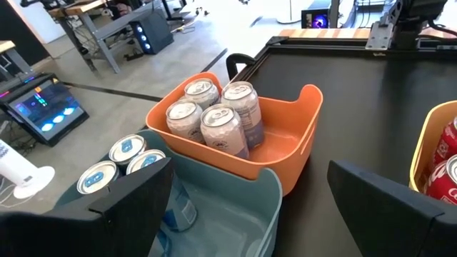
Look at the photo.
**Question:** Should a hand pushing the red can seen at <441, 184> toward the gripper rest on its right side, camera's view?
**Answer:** yes

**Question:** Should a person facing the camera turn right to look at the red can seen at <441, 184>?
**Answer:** no

